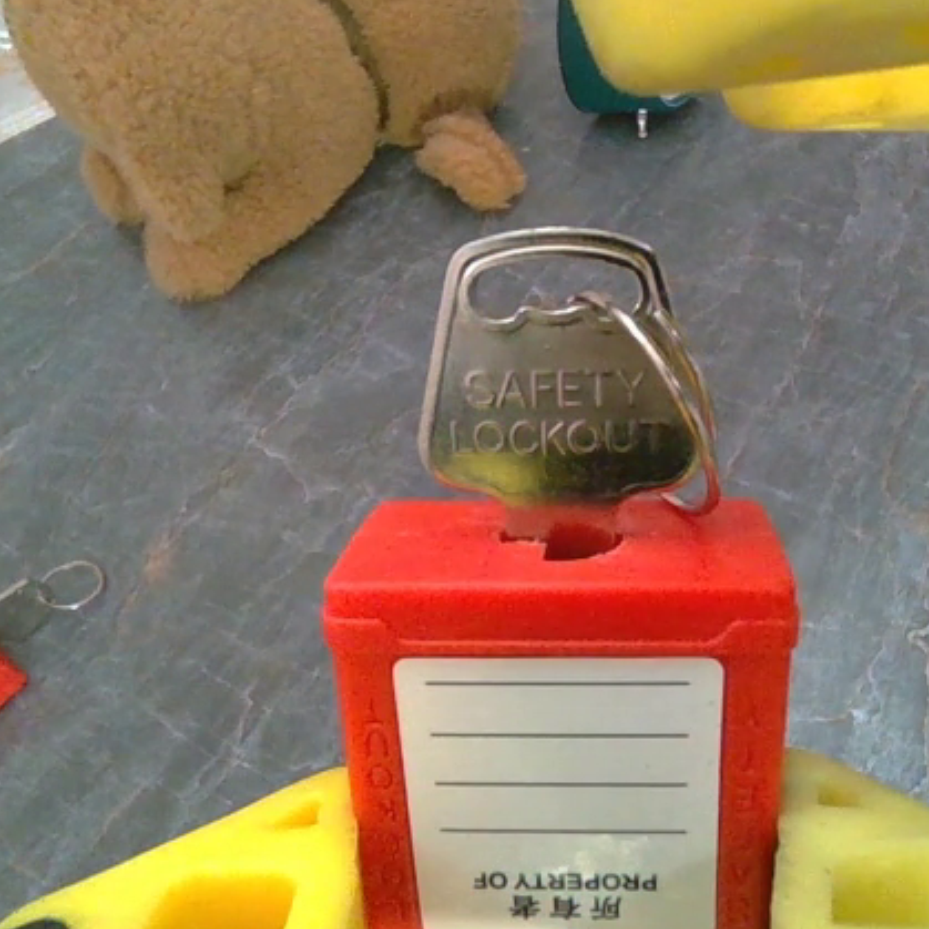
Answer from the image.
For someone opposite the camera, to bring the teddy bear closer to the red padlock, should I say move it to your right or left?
Left
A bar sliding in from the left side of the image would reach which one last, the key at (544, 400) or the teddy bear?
The key
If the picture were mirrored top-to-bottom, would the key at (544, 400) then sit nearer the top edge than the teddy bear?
Yes
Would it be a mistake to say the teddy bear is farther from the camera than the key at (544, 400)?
No
